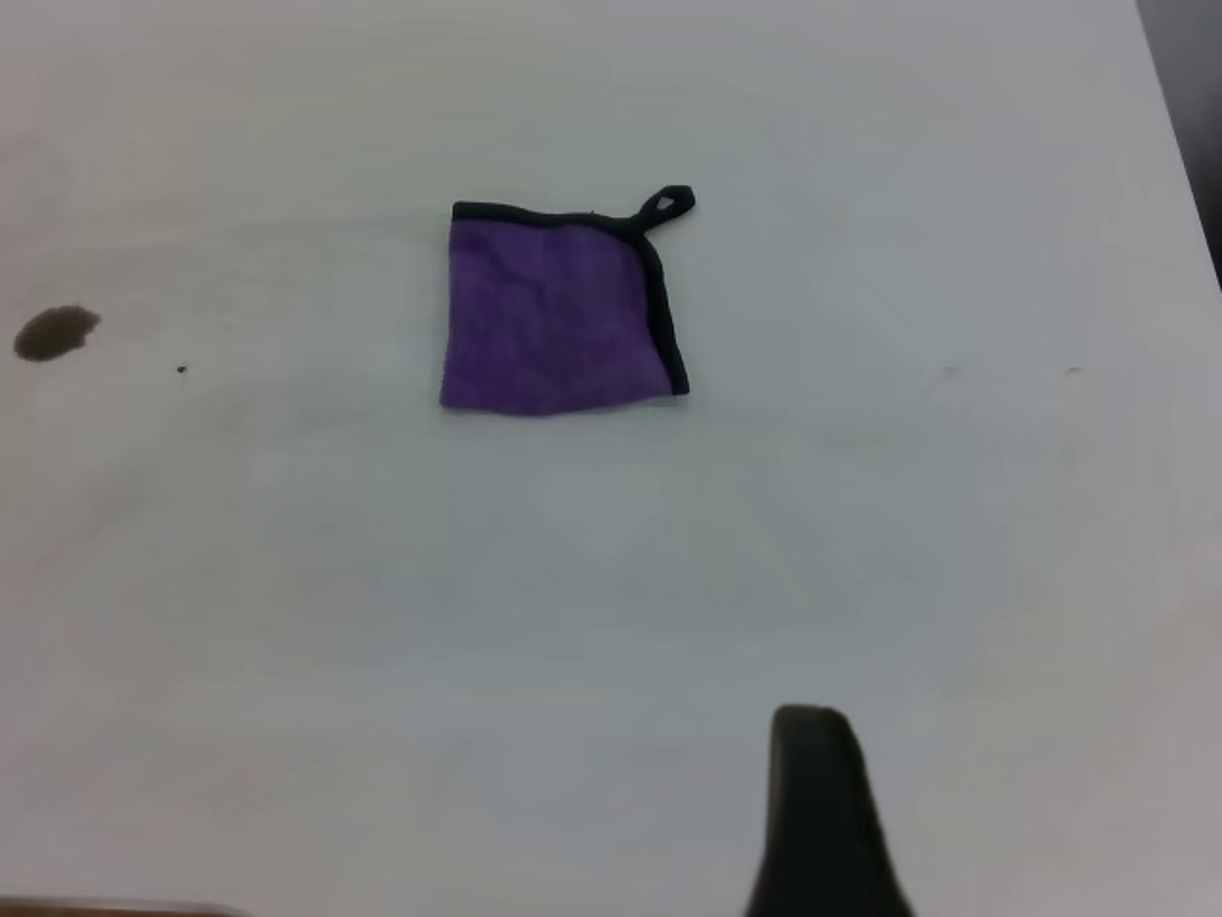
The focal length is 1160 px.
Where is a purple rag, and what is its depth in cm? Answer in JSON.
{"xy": [562, 325], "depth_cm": 56.6}
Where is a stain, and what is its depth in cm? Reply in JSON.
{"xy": [62, 329], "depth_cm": 56.9}
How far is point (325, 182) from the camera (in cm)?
61.7
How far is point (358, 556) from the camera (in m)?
0.514
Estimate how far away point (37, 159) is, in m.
0.621
